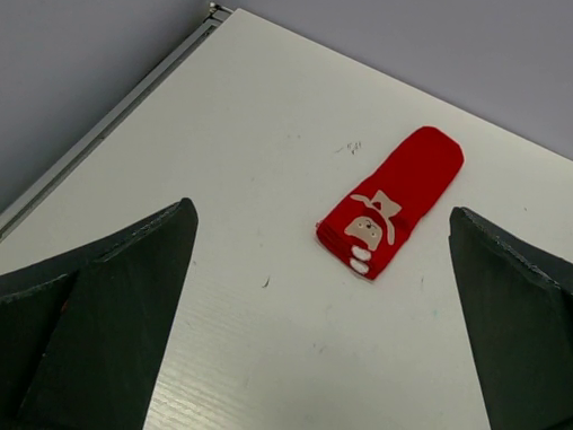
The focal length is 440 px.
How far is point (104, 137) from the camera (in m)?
0.487
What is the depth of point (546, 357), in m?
0.080
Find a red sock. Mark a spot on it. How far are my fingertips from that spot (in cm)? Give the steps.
Where the fingertips would meet: pixel (321, 214), depth ~ 14.9 cm
Red sock: pixel (369, 226), depth ~ 48.6 cm
Forward = object depth - fingertip depth = 48.6 - 14.9 = 33.7 cm
Right of the fingertips ~ 3.9 cm
Down from the fingertips ~ 5.3 cm
Distance = sqrt(forward**2 + right**2 + down**2) = sqrt(33.7**2 + 3.9**2 + 5.3**2) = 34.3 cm
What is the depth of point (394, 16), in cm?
61.8
